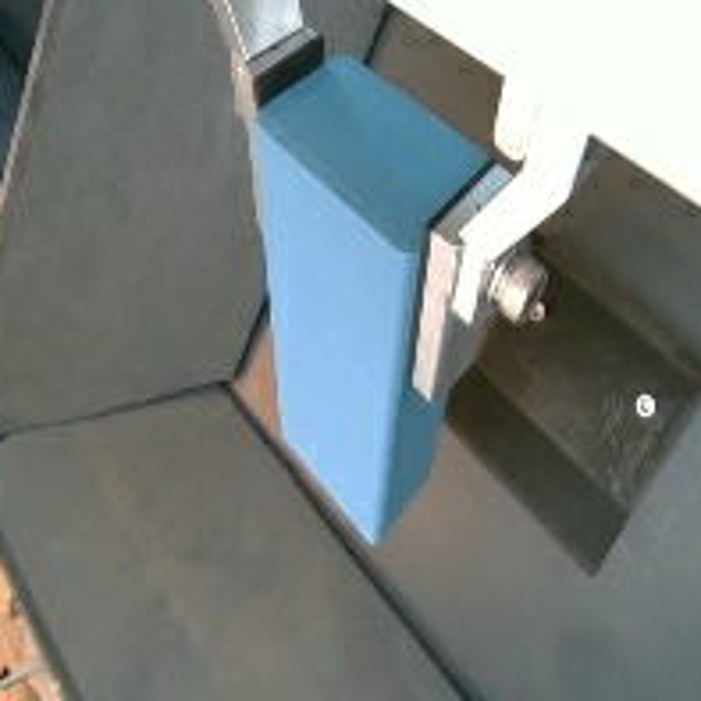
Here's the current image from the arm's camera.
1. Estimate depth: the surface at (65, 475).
Estimated at 0.467 meters.
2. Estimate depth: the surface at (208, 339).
Estimated at 0.481 meters.
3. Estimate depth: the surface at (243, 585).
Estimated at 0.420 meters.
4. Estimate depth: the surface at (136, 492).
Estimated at 0.457 meters.
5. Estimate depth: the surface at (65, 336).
Estimated at 0.466 meters.
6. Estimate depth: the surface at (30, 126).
Estimated at 0.414 meters.
